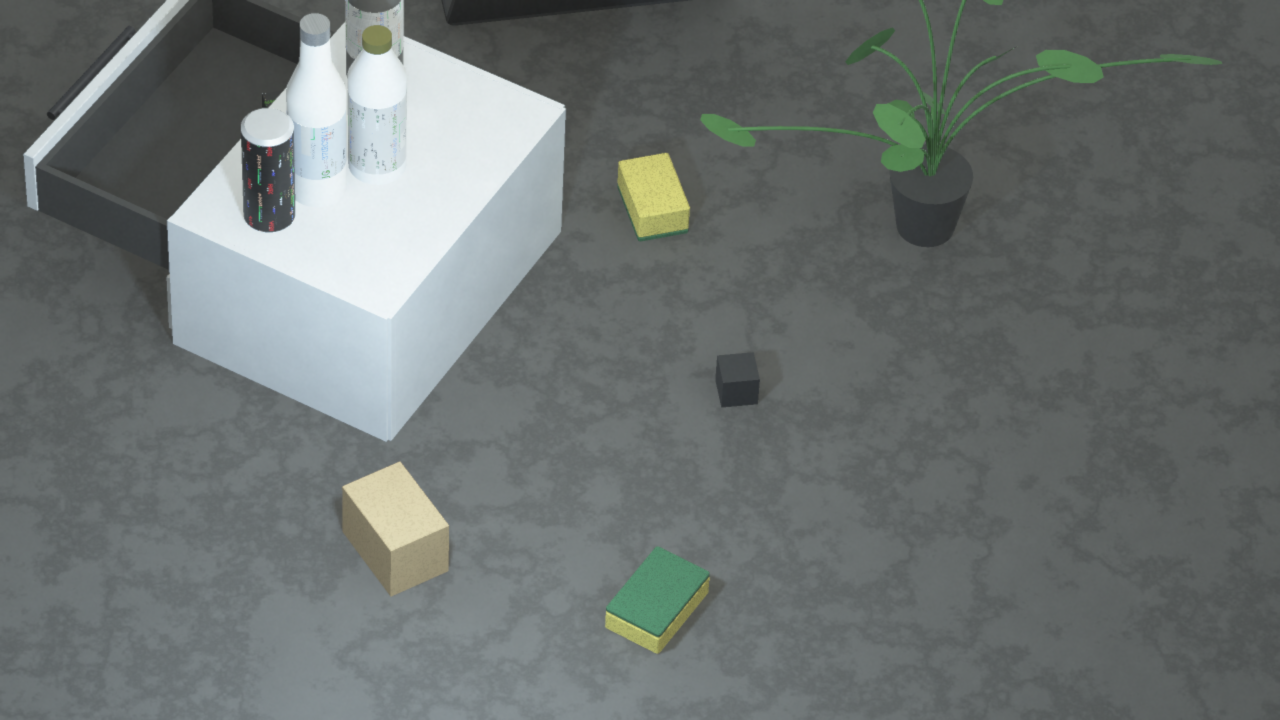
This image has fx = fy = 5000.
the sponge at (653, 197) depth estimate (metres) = 5.3
